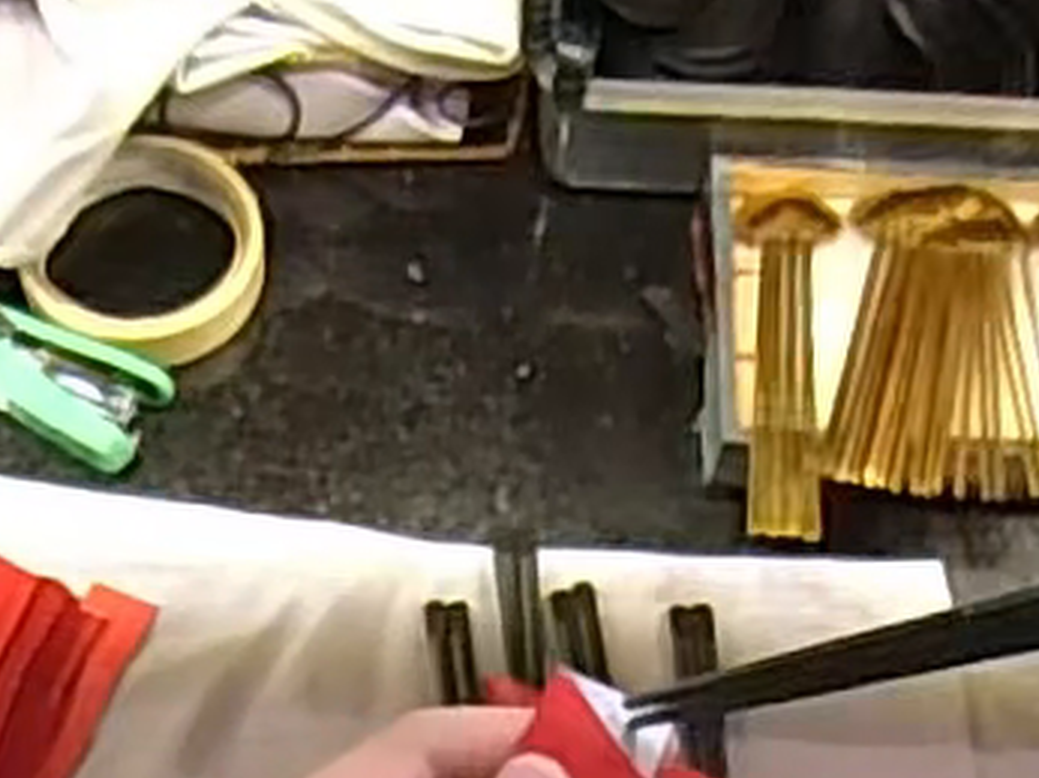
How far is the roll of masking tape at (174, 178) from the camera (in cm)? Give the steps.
Edges: (222, 153), (75, 333)
Actual size ≈ 8.6 cm
Size in pixels = √((222 - 75)² + (333 - 153)²) = 232 px
Focal length ≈ 1840 px
Depth = focal length · actual size / size in pixels = 1840 · 8.6 / 232 = 68.2 cm
